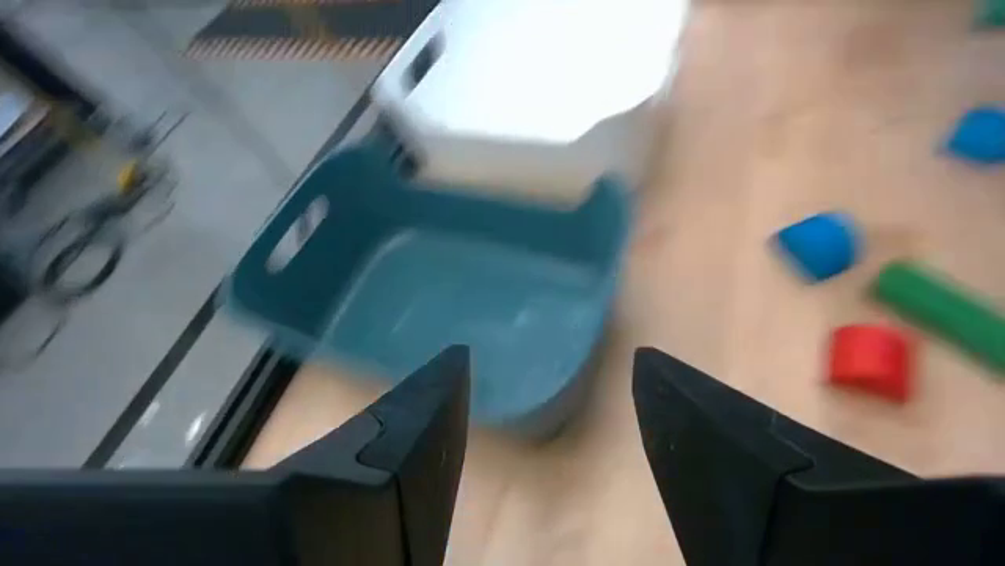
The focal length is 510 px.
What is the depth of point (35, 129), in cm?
239.2
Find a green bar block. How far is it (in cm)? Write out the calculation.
Position in the image: (930, 301)
Opposite edges: (935, 332), (960, 287)
Span in pixels = √((960 − 935)² + (332 − 287)²) = 51 px
True span ≈ 2.7 cm
Distance = focal length × true span / span in pixels = 510 × 2.7 / 51 = 27.0 cm
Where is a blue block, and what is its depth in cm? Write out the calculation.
Position in the image: (975, 143)
Opposite edges: (975, 109), (975, 161)
Span in pixels = 161 − 109 = 52 px
True span ≈ 3.2 cm
Distance = focal length × true span / span in pixels = 510 × 3.2 / 52 = 31.4 cm
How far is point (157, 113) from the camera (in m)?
2.460
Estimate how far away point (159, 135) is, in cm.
233.1
